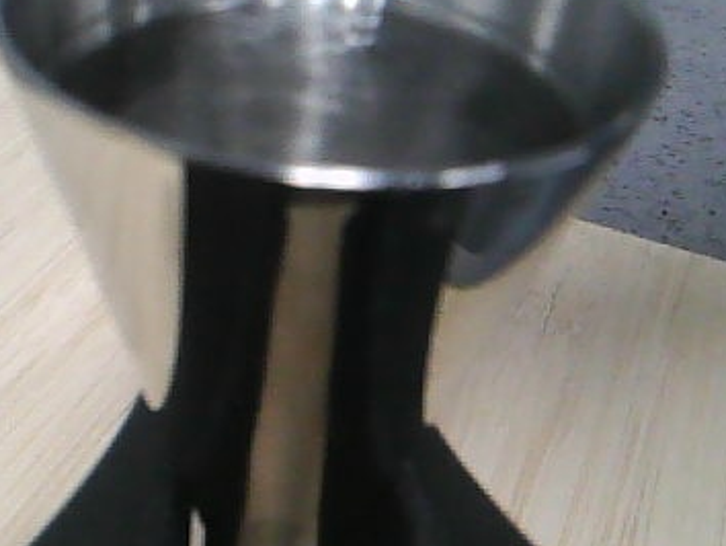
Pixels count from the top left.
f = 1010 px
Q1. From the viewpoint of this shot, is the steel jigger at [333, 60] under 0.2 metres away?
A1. yes

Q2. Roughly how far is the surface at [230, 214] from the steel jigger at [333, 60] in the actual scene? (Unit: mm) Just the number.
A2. 50

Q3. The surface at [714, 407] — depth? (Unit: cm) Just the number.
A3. 23.5

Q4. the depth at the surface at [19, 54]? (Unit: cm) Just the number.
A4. 8.1

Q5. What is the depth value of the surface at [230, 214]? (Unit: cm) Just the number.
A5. 6.6

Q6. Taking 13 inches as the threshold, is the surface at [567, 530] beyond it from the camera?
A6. no

